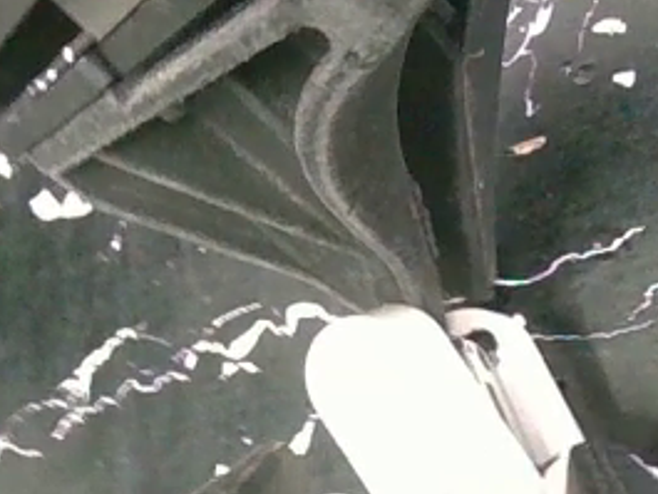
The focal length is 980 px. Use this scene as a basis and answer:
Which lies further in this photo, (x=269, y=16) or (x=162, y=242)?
(x=162, y=242)

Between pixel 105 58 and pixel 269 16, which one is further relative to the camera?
pixel 105 58

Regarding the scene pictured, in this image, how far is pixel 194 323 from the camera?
0.849ft

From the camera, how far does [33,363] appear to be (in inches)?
11.78

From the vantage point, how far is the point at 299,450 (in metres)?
0.230

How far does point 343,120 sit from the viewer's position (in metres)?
0.115

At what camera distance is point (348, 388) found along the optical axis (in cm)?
16.6

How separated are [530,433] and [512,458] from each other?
0.49 inches

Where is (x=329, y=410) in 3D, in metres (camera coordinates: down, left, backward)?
(0.028, 0.000, -0.169)

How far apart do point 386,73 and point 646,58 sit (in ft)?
0.295

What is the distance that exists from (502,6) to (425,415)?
67 millimetres

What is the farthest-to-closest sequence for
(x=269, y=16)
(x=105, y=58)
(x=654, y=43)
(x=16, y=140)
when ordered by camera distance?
(x=654, y=43) → (x=16, y=140) → (x=105, y=58) → (x=269, y=16)

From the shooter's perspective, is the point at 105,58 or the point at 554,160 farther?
the point at 554,160

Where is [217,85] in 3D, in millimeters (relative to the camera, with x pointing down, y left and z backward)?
(-23, 15, -147)

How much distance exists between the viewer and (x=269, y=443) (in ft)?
0.776

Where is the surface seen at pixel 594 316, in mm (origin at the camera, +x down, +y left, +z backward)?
(14, -52, -188)

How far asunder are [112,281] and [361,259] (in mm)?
126

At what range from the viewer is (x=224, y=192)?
0.532 feet

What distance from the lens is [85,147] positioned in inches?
5.78

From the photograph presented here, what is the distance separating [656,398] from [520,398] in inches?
1.03

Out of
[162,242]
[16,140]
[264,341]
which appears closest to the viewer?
[16,140]

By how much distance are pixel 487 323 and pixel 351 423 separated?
0.041 metres

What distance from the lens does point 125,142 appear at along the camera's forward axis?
15.5 cm
